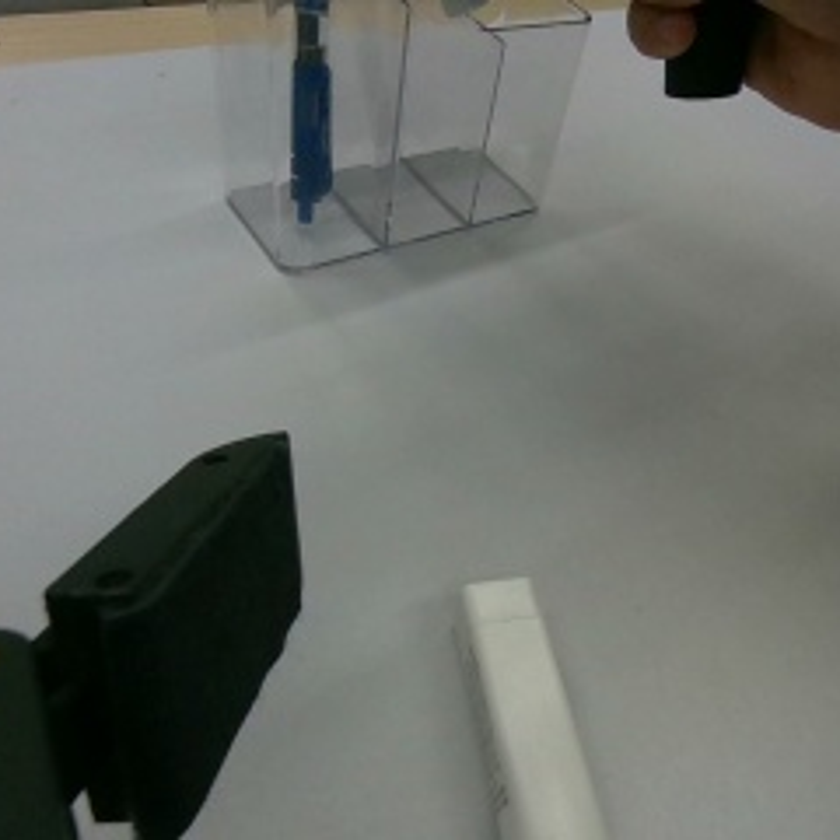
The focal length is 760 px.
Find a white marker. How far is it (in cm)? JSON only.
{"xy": [526, 698], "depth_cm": 17.7}
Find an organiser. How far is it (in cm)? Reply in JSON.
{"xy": [386, 134], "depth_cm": 26.6}
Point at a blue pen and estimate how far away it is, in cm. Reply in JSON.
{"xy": [306, 106], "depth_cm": 24.2}
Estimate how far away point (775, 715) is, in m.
0.210
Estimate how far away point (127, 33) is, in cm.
42.4
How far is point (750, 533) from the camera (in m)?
0.251
